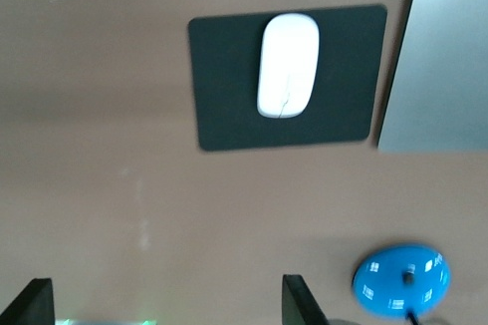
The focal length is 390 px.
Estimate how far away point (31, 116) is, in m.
0.452
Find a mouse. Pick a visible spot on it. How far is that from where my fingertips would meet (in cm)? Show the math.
Where the fingertips would meet: pixel (170, 283), depth ~ 16.4 cm
Mouse: pixel (289, 53), depth ~ 40.3 cm
Ahead = object depth - fingertip depth = 40.3 - 16.4 = 23.9 cm
Right of the fingertips ~ 11.0 cm
Down from the fingertips ~ -15.0 cm
Distance = sqrt(ahead**2 + right**2 + down**2) = sqrt(23.9**2 + 11.0**2 + (-15.0)**2) = 30.3 cm
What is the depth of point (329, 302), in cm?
61.2
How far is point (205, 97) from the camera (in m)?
0.443
